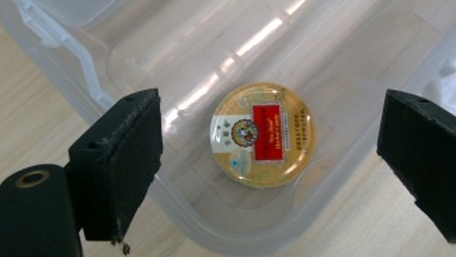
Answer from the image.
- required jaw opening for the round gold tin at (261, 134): 6.7 cm
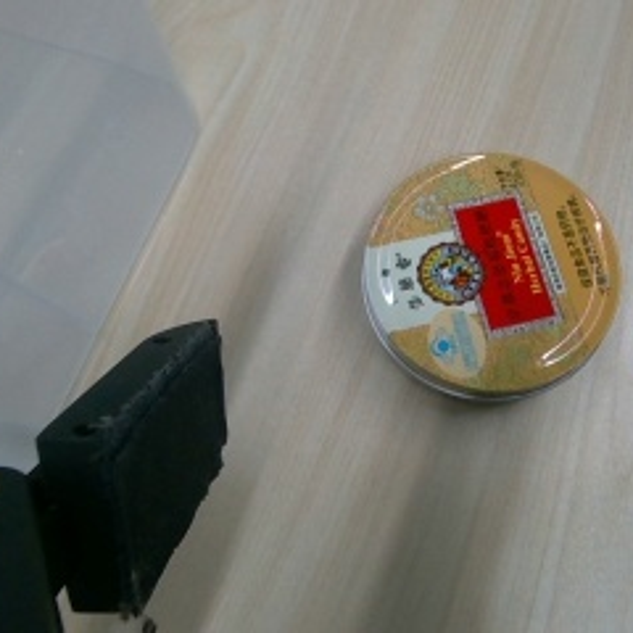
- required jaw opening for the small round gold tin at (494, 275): 6.8 cm
